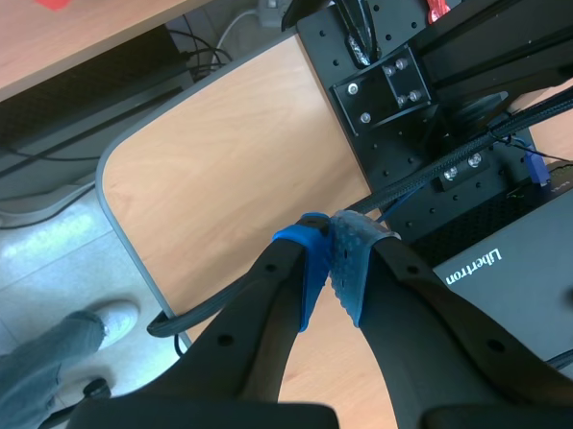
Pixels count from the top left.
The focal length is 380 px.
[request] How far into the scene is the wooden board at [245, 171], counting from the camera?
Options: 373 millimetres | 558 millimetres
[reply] 373 millimetres
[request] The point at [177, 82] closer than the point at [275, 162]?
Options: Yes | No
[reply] No
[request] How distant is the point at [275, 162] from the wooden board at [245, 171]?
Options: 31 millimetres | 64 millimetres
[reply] 31 millimetres
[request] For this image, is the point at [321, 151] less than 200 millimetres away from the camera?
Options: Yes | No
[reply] No
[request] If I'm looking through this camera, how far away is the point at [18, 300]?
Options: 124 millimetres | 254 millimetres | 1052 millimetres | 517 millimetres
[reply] 1052 millimetres
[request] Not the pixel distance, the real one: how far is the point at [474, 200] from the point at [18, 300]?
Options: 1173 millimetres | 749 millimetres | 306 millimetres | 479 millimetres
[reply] 1173 millimetres
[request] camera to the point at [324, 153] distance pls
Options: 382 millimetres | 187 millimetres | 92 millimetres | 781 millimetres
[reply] 382 millimetres
